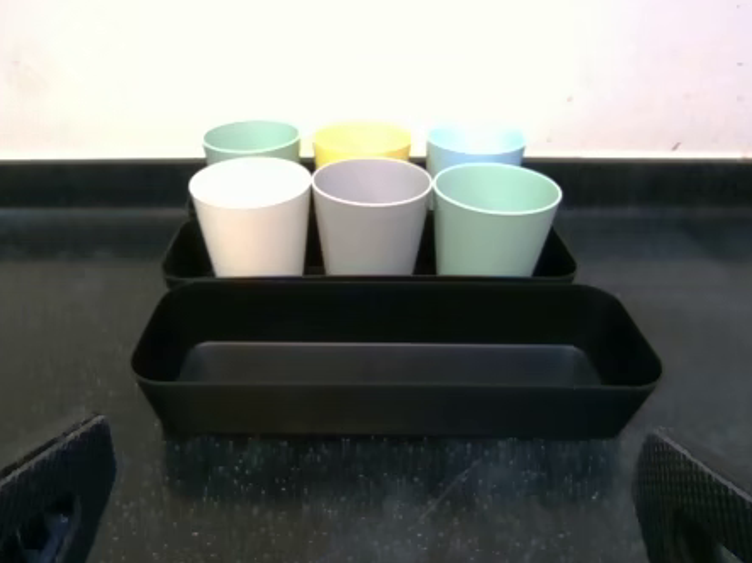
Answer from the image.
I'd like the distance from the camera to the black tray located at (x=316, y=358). Roughly 34.1 cm
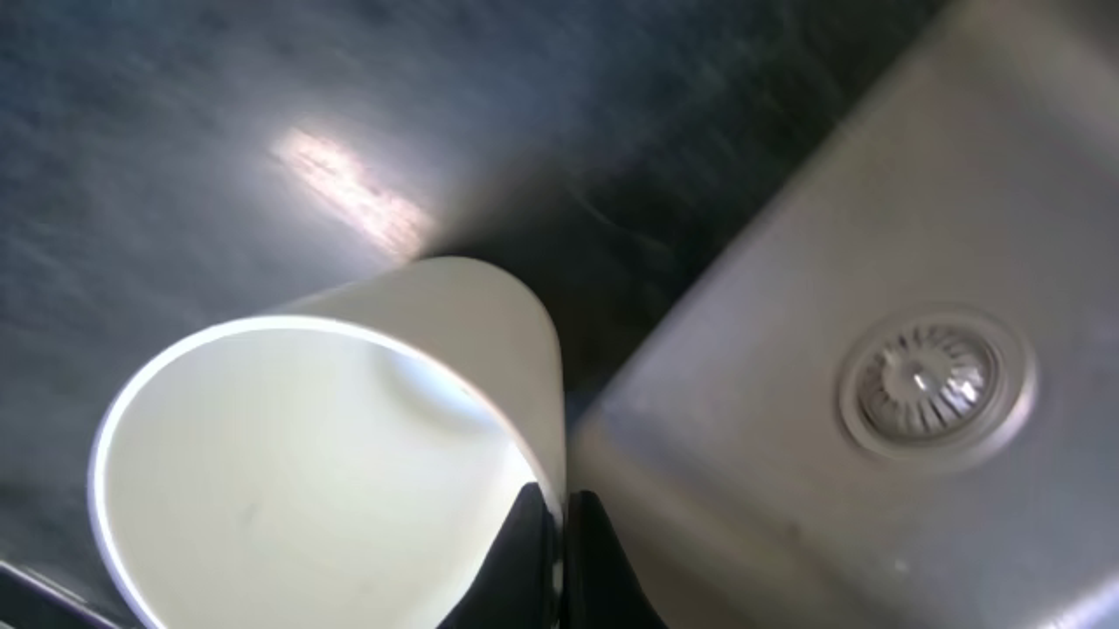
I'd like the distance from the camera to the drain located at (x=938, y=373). Roughly 15.6 cm
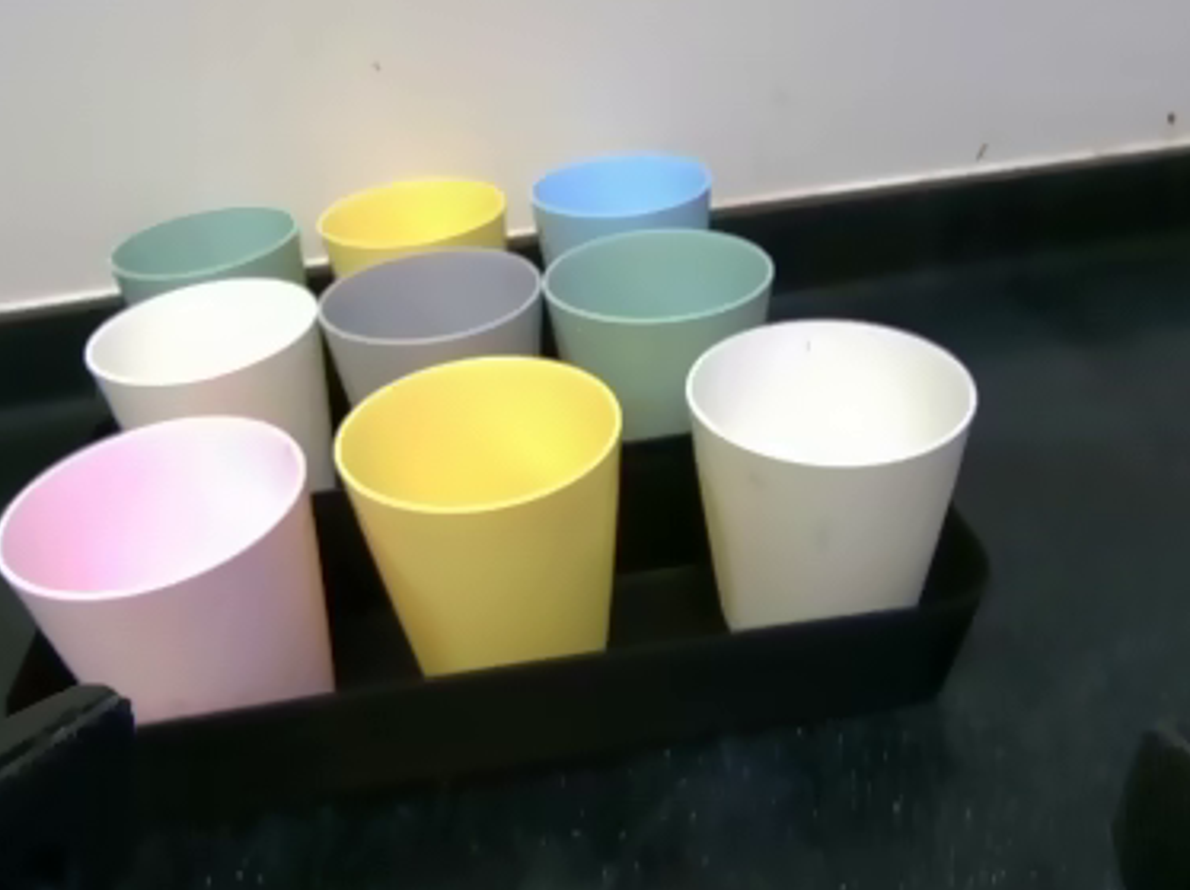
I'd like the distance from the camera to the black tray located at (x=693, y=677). Roughly 27.8 cm
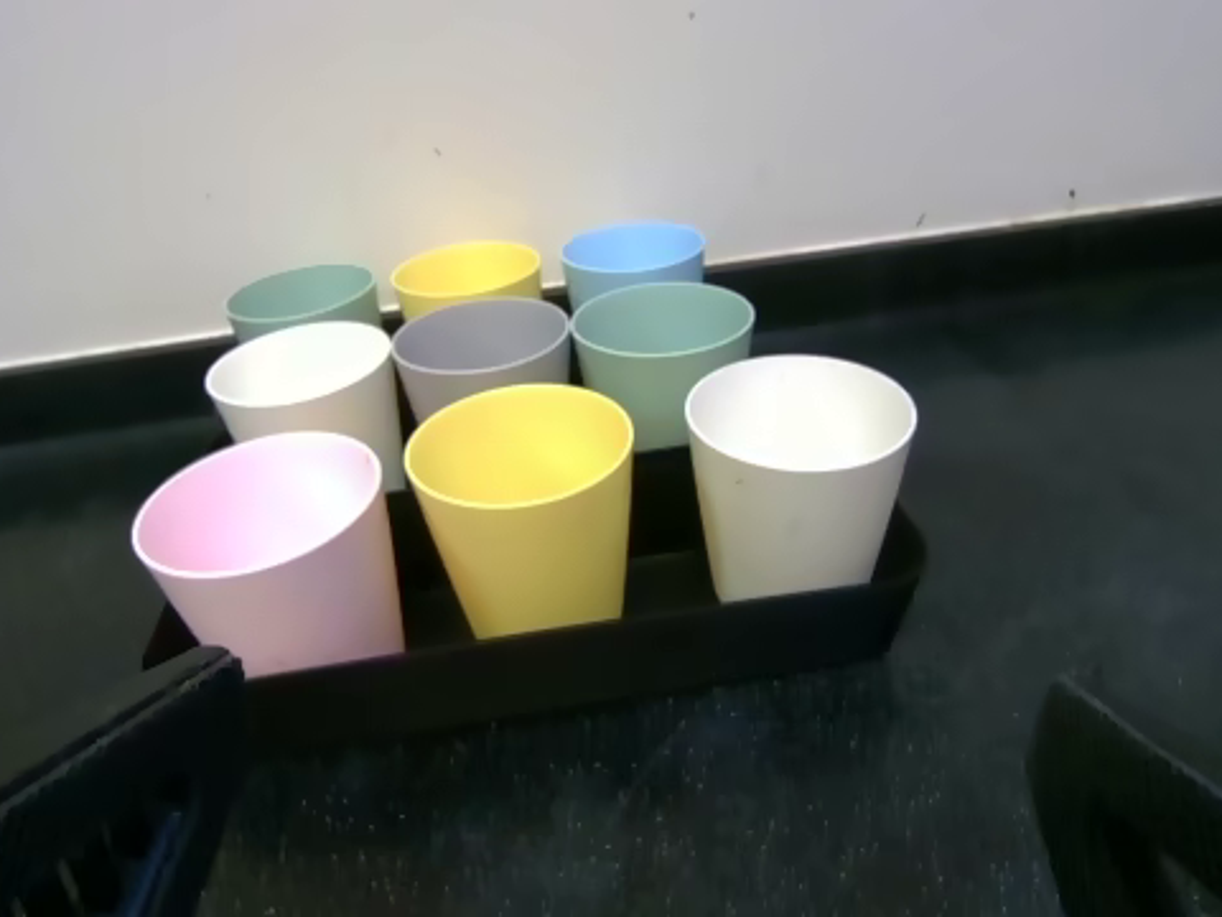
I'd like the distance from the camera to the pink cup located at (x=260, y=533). Roughly 29.1 cm
